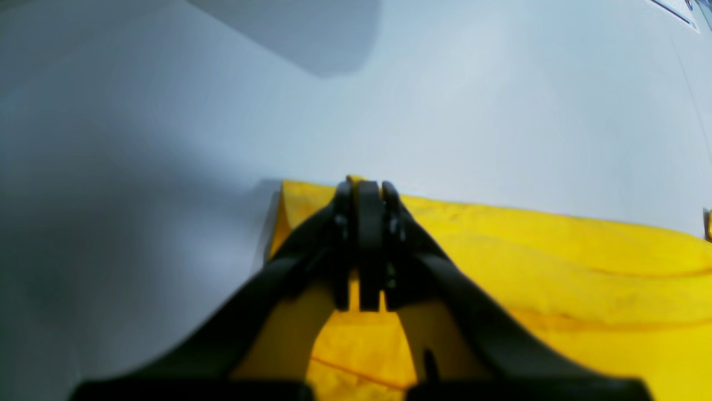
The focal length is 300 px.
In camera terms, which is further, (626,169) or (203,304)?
(626,169)

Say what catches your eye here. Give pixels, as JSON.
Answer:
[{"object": "T-shirt", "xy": [557, 268]}]

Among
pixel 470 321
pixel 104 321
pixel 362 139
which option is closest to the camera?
pixel 470 321

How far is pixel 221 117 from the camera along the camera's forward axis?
25.1 centimetres

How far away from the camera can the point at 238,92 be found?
0.26 meters

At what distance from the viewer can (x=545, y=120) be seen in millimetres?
307

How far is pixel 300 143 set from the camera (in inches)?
10.17

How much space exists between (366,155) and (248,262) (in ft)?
0.42

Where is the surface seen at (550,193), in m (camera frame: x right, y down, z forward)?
(0.179, -0.010, 0.286)

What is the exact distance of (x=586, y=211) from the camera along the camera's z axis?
0.944 ft

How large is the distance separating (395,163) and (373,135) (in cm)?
3.2

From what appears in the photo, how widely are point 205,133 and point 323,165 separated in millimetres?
99

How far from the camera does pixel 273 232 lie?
0.23 m

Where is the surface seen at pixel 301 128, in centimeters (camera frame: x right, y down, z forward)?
(-5.3, -6.5, 26.2)

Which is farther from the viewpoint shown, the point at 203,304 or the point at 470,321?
the point at 203,304

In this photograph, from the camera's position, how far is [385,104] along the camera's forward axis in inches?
11.08

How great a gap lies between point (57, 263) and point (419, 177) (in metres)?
0.27

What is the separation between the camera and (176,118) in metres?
0.24
